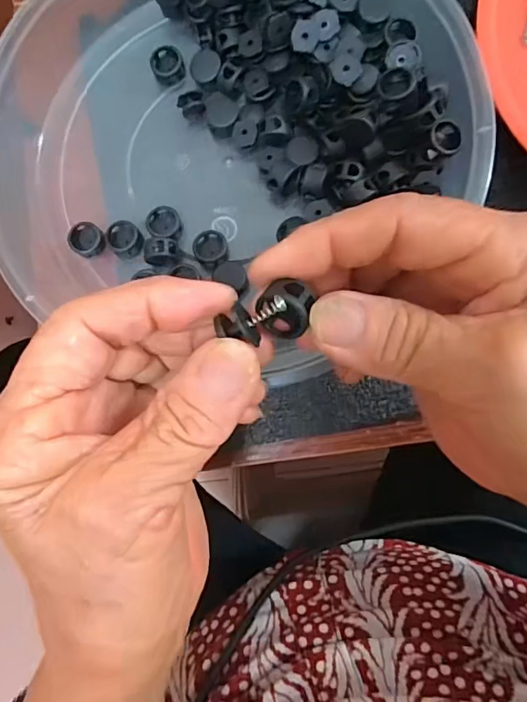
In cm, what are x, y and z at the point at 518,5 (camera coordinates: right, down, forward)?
(12.6, -17.2, 23.6)

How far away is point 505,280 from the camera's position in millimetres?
136

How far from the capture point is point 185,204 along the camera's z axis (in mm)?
251

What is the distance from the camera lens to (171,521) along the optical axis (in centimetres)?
13.2

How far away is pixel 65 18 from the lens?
0.273 m

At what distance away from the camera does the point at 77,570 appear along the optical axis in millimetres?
123

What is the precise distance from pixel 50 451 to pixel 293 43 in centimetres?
21.0

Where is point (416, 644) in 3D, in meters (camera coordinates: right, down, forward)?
(0.079, 0.152, 0.265)

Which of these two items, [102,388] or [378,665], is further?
[378,665]

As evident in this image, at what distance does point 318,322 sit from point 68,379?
72mm

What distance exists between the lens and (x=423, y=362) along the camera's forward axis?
0.141 meters

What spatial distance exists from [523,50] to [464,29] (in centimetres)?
4.8

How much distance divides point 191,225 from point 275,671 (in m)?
0.242

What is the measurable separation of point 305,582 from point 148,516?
21.6cm

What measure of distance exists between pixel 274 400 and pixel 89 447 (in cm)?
11.9

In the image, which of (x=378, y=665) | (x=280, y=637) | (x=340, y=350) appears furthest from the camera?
(x=280, y=637)

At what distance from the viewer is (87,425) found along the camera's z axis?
0.450 ft

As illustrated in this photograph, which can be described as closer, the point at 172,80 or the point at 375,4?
the point at 375,4

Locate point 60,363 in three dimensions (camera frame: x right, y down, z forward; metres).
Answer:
(-0.055, 0.003, 0.130)

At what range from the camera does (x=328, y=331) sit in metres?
0.144

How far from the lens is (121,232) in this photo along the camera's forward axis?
0.246m

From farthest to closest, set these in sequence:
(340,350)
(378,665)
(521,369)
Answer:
(378,665) → (340,350) → (521,369)

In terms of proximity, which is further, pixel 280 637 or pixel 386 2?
pixel 280 637
